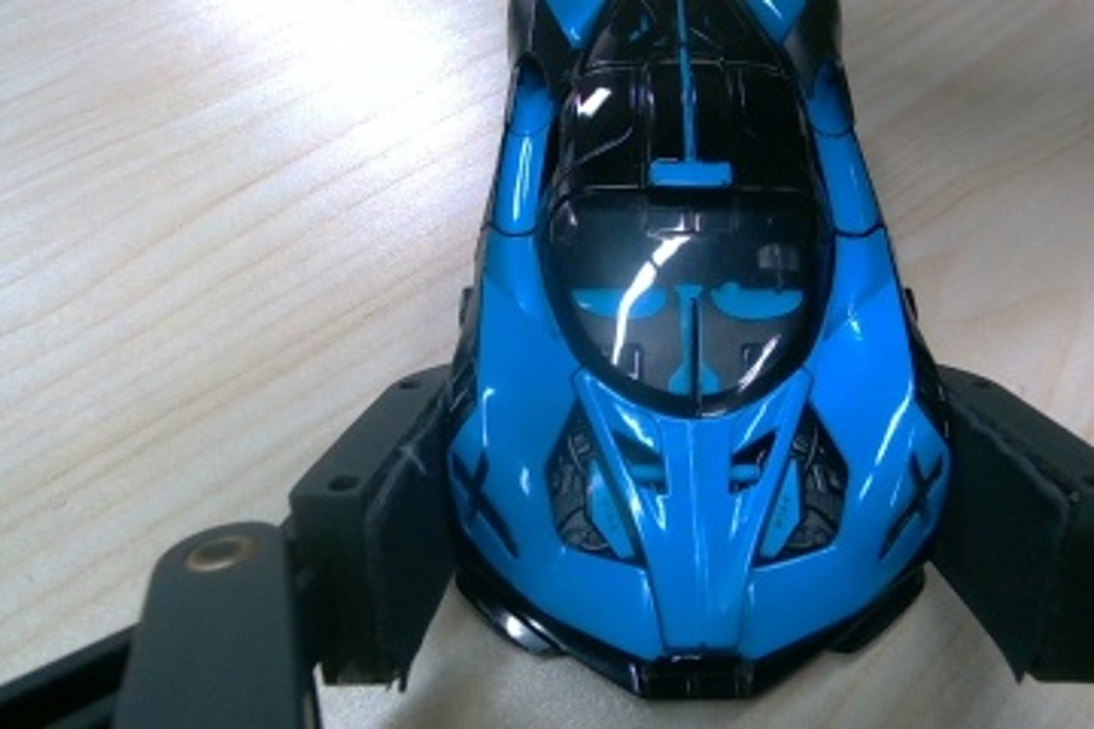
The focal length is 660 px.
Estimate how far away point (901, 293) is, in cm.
8.7
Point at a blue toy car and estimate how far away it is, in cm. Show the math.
Location: (697, 457)
Edge pixels: (460, 347), (925, 347)
Size in pixels = 925 - 460 = 465 px
True size ≈ 5.9 cm
Depth = focal length · true size / size in pixels = 660 · 5.9 / 465 = 8.4 cm
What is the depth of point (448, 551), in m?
0.08
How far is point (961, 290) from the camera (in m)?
0.13
